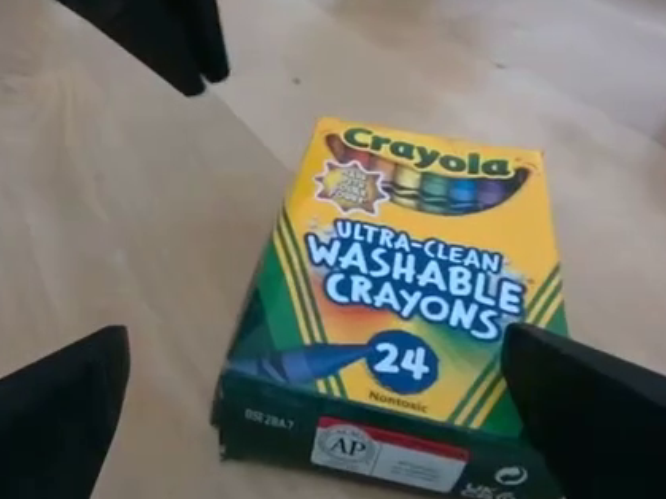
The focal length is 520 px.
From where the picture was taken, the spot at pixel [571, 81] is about 26.1 cm away.
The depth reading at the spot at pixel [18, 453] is 6.3 cm.
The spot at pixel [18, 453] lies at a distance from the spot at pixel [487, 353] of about 8.9 cm.
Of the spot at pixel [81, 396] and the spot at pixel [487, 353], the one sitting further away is the spot at pixel [487, 353].
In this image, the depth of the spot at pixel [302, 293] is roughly 12.0 cm.
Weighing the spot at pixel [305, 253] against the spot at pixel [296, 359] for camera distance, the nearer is the spot at pixel [296, 359].
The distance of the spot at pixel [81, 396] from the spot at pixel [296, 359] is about 4.3 cm.
